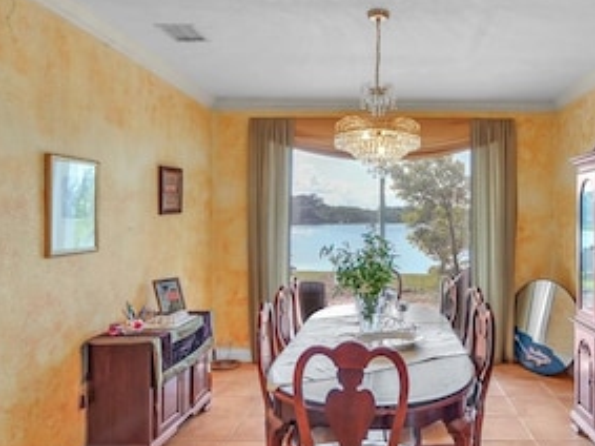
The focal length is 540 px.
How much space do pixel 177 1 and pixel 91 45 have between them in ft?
2.45

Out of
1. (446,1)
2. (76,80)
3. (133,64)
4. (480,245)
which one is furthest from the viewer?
(480,245)

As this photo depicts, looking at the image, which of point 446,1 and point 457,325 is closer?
point 446,1

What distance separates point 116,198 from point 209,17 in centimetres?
138

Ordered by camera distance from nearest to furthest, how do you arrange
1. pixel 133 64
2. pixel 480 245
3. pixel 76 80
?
pixel 76 80
pixel 133 64
pixel 480 245

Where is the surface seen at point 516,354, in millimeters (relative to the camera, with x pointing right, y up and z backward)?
(2306, -1370, -5281)

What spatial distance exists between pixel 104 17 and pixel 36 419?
2.37 metres

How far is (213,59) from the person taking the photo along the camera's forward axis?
4395 millimetres

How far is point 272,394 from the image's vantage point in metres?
2.49

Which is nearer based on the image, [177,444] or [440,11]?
[440,11]

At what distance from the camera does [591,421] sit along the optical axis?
10.5 feet

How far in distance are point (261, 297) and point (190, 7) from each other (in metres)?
3.16

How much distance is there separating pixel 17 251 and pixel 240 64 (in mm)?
2231

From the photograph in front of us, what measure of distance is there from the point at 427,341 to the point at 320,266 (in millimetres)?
3074

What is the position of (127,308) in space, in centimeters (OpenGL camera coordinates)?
(-110, -58, -396)

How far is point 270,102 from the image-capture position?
5.70m

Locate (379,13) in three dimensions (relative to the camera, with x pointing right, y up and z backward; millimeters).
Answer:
(510, 1237, -3110)

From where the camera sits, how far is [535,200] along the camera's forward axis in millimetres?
5275

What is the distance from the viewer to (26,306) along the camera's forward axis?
307cm

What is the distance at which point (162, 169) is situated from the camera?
467cm

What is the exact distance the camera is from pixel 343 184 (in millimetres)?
5929

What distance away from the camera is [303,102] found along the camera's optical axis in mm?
5598

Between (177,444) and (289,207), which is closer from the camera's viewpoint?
(177,444)
